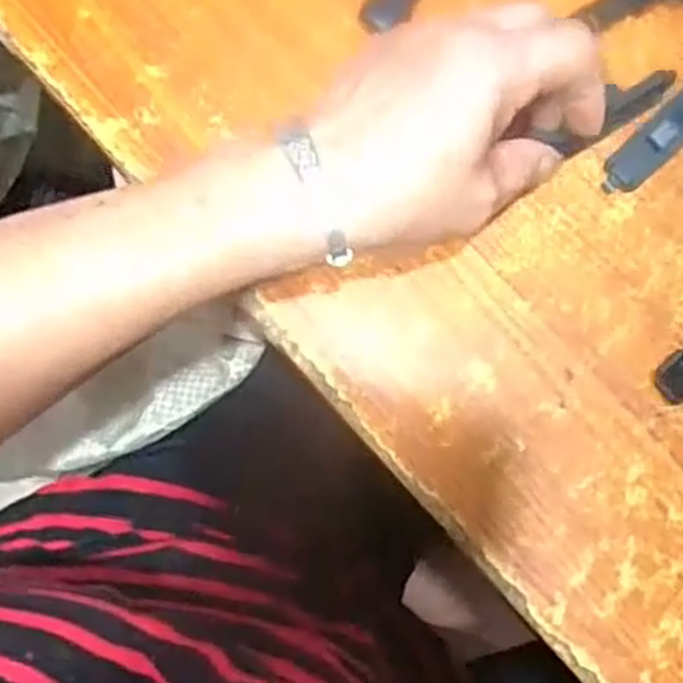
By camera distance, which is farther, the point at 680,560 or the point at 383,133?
the point at 680,560

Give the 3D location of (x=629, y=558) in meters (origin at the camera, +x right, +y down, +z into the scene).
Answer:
(0.117, 0.088, 0.354)

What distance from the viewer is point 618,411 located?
36.3 centimetres

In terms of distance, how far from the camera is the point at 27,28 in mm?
378

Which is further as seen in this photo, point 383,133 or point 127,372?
point 127,372

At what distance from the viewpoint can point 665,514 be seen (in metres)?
0.358

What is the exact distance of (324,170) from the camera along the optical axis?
295 millimetres

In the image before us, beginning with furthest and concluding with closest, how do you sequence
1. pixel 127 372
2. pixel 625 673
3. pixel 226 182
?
pixel 127 372 > pixel 625 673 > pixel 226 182

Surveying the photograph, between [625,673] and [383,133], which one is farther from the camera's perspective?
[625,673]

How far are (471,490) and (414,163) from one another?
13.7cm

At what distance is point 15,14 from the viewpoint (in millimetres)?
378

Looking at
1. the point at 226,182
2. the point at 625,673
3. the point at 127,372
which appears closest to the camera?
the point at 226,182

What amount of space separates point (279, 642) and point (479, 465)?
0.104 m

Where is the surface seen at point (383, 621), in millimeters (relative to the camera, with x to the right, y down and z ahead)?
(23, 148, 469)

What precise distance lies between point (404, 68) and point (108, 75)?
0.145 m

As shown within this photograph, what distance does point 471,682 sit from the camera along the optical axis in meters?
0.460

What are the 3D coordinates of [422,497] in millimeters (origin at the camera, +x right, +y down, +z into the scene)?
(33, 63, 356)

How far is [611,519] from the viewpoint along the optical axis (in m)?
0.356

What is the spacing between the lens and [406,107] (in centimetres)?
29.8

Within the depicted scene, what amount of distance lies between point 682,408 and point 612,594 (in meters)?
0.082

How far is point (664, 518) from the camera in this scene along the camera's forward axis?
35.8cm

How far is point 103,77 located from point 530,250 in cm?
19.8

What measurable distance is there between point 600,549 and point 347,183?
0.181m
